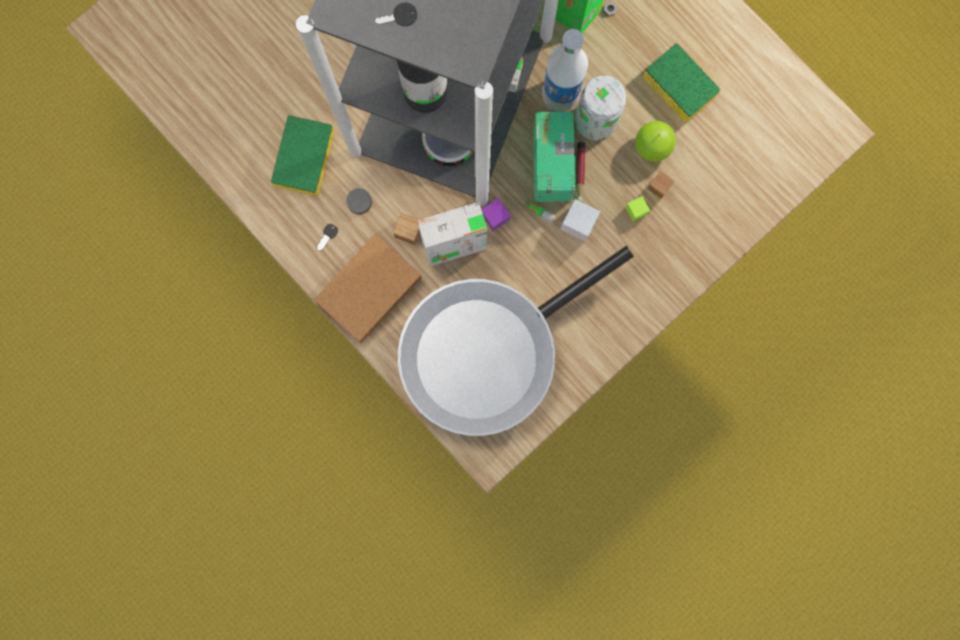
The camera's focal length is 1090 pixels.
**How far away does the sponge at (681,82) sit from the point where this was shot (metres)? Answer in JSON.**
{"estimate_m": 1.73}

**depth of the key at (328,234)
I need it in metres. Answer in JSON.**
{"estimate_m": 1.73}

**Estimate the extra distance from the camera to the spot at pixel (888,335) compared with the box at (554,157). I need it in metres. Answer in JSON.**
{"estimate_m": 0.79}

